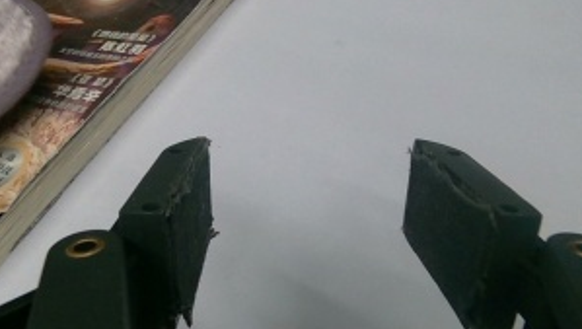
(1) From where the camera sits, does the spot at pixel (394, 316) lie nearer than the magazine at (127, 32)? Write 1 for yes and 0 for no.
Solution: 1
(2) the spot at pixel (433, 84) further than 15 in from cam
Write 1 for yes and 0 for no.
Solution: 0
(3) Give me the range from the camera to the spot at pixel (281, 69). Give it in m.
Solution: Around 0.200 m.
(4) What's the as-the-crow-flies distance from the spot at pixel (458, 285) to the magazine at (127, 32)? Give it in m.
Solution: The distance is about 0.187 m.
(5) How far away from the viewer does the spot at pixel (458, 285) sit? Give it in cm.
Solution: I'd say 7.8 cm.
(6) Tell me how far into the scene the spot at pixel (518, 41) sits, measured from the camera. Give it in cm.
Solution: Somewhere near 21.2 cm.
